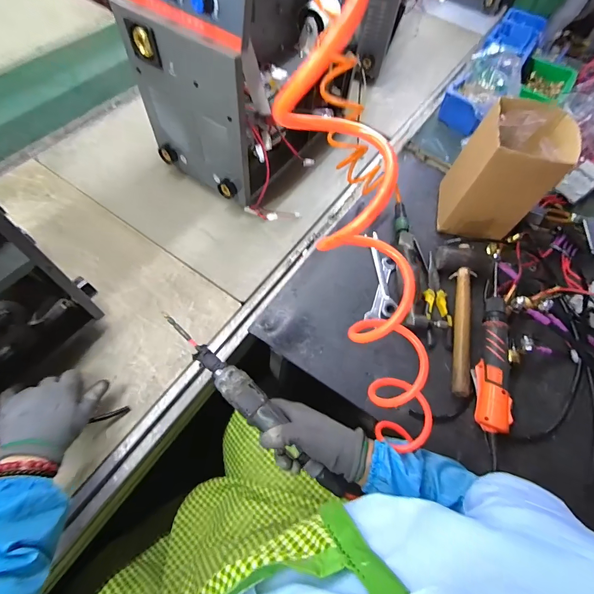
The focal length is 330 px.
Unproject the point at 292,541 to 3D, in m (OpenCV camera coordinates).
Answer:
(-0.005, 0.229, 0.310)

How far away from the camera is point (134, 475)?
51.5 centimetres

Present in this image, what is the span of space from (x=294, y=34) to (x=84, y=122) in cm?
56.0

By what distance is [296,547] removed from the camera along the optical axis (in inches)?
11.83

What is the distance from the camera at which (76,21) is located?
1229 mm

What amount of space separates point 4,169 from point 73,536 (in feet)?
2.512

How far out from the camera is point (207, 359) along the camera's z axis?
45.1cm

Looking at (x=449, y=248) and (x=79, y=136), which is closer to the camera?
(x=449, y=248)

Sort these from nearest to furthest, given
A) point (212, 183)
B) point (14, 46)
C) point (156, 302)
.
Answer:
point (156, 302) → point (212, 183) → point (14, 46)

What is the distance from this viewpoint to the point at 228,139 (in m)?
0.579

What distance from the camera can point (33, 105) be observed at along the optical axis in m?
0.928

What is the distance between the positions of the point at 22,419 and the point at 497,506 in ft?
1.682

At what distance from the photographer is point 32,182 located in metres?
0.732

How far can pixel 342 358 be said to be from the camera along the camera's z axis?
0.578m

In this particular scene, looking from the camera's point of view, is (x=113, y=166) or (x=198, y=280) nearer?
(x=198, y=280)

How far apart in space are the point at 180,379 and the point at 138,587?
343 mm

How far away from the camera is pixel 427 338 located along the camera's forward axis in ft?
1.954

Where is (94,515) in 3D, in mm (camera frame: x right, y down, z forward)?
(-282, 304, 461)

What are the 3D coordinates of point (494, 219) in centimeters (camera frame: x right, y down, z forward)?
(38.9, -15.3, 65.2)

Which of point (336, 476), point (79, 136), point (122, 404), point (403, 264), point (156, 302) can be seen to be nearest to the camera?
point (403, 264)

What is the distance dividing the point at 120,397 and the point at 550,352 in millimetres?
732

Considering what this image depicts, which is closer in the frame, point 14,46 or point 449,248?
point 449,248

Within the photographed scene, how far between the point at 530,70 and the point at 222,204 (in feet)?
3.207
